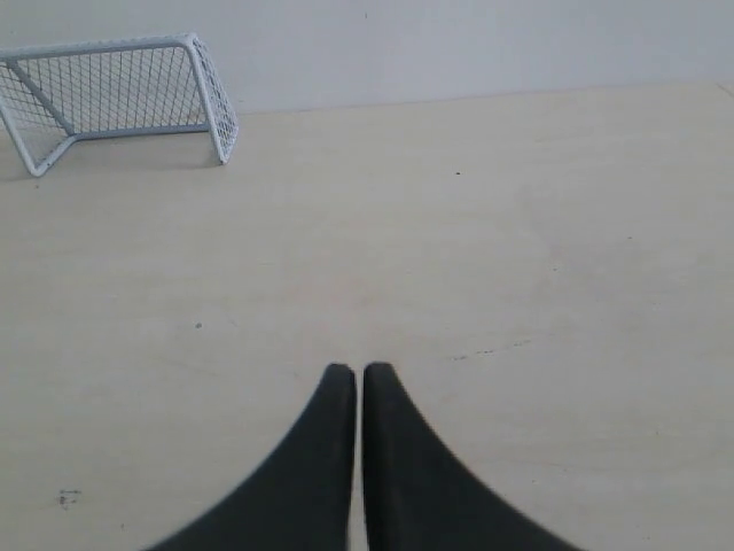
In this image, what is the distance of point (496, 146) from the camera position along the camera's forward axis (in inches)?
22.04

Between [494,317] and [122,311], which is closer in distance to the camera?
[494,317]

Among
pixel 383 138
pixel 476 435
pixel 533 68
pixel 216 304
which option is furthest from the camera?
pixel 533 68

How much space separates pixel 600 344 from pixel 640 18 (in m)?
0.43

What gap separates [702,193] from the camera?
0.46 m

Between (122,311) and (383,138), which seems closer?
(122,311)

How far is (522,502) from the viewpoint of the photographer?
26.9 centimetres

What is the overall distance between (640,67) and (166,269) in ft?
1.80

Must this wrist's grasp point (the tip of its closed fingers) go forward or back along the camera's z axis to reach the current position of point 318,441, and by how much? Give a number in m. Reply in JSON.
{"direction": "back", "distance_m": 0.036}

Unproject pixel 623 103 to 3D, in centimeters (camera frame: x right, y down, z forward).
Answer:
(27.8, -16.0, 61.6)

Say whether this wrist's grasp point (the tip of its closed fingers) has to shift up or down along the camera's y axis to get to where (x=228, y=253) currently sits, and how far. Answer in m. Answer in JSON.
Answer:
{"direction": "up", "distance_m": 0.031}

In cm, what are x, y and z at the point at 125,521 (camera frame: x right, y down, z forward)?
(-11.7, 13.1, 27.8)

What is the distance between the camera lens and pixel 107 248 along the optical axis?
0.47 metres

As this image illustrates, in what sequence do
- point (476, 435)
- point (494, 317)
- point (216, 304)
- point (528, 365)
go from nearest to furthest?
point (476, 435) → point (528, 365) → point (494, 317) → point (216, 304)

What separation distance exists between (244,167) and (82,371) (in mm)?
269

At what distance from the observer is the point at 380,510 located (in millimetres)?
73

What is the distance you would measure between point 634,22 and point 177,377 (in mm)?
577

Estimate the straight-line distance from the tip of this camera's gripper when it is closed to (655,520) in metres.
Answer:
0.21

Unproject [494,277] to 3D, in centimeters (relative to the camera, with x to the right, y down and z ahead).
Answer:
(9.2, 1.7, 40.1)

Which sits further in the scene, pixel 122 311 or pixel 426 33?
pixel 426 33

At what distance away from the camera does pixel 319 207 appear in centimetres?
49.5

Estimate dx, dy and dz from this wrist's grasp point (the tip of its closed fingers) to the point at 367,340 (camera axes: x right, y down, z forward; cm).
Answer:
(0.2, 2.4, 24.1)

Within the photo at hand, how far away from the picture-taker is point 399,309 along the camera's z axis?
38.2 centimetres

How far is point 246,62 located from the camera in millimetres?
637

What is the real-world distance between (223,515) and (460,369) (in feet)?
0.93

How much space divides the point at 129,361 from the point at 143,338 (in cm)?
2.0

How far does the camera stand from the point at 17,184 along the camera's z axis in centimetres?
58.0
